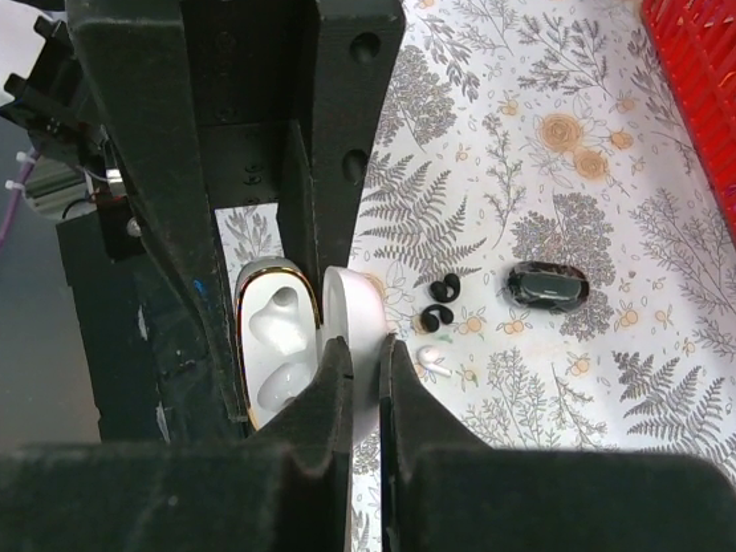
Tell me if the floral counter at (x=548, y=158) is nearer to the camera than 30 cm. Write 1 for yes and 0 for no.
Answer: 0
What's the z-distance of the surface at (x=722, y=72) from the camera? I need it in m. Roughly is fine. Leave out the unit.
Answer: 0.40
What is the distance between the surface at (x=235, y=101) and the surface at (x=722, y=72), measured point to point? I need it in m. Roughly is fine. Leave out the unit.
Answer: 0.42
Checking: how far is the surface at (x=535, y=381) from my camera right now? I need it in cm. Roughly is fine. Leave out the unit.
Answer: 42
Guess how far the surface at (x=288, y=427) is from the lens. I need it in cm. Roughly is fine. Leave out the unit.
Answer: 8
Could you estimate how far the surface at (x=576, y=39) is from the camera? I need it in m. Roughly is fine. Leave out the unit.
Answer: 0.50
